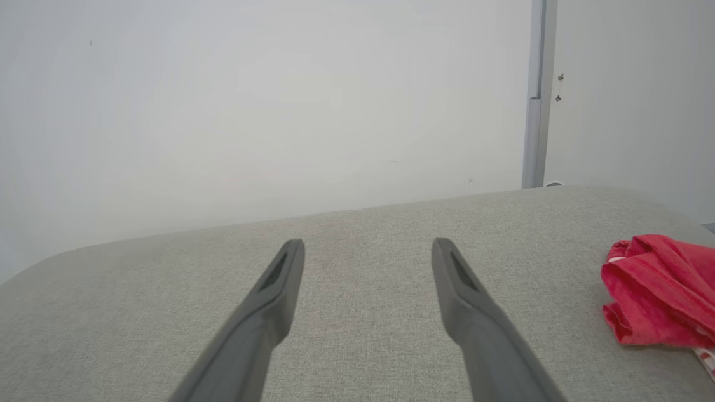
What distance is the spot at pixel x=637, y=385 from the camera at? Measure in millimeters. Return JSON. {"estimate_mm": 198}
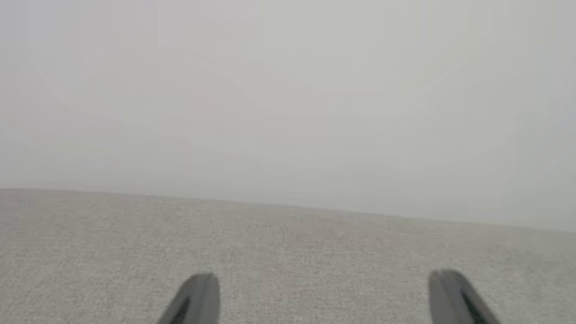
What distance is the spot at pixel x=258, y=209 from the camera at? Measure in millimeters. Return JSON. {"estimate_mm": 503}
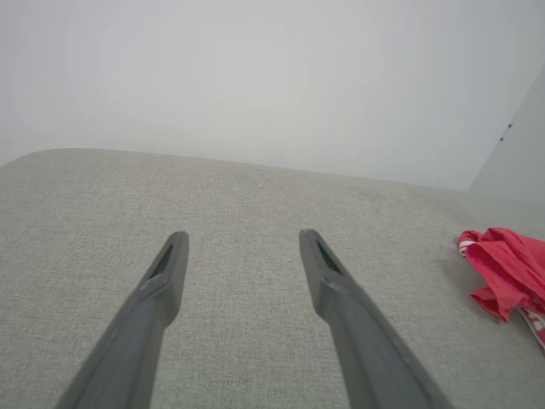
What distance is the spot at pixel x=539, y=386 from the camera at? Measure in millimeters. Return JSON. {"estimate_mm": 234}
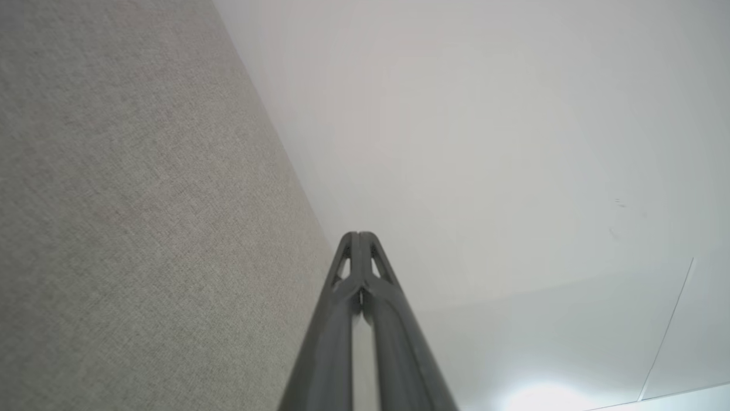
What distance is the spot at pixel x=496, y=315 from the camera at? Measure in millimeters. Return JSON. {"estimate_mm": 830}
